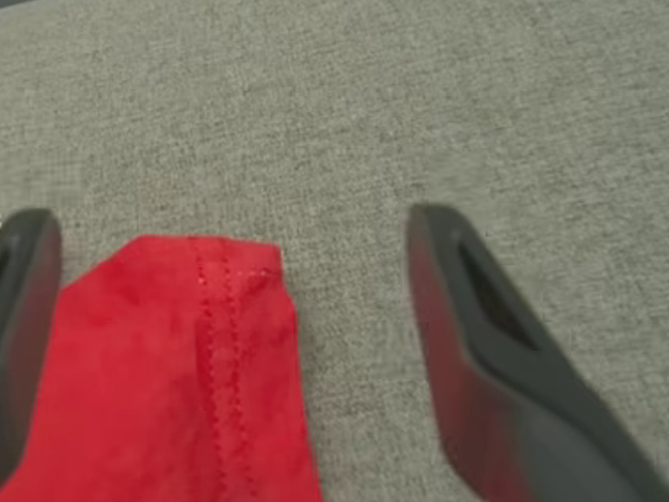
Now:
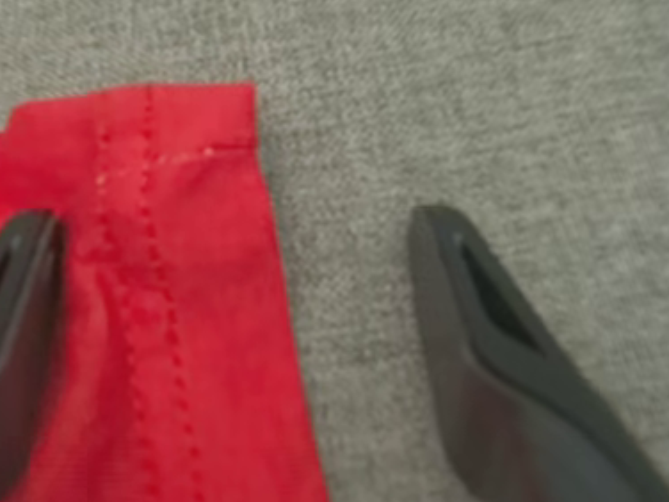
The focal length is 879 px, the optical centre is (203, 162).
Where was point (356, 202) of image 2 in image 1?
[348, 325]
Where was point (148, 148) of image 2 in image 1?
[231, 303]
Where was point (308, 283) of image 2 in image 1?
[323, 379]
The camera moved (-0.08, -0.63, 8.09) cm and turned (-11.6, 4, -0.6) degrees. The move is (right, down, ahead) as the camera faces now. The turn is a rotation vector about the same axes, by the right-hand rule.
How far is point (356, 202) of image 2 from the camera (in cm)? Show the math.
In image 1: (348, 325)
Lens distortion: small
With the camera's turn undone = (348, 325) rotated by (11.6, -4, 0.6) degrees = (283, 146)
Parallax in x = 283 - 356 = -73 px
Pixels from centre = 283 - 203 = 80 px
Depth = (focal length · move right - pixels from centre · move ahead) / parallax = (879 · (-0.08) - 80 · 8.09) / (-73) = (-70.32 - 647.2) / (-73) = -717.52 / (-73) = 9.8 cm
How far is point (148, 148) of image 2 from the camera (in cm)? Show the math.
In image 1: (231, 303)
Lens distortion: small
With the camera's turn undone = (231, 303) rotated by (11.6, -4, 0.6) degrees = (169, 124)
Parallax in y = 124 - 148 = -24 px
Pixels from centre = 124 - 162 = -38 px
Depth = (focal length · move down - pixels from centre · move ahead) / parallax = (879 · (-0.63) - (-38) · 8.09) / (-24) = (-553.77 - (-307.42)) / (-24) = -246.35 / (-24) = 10.3 cm
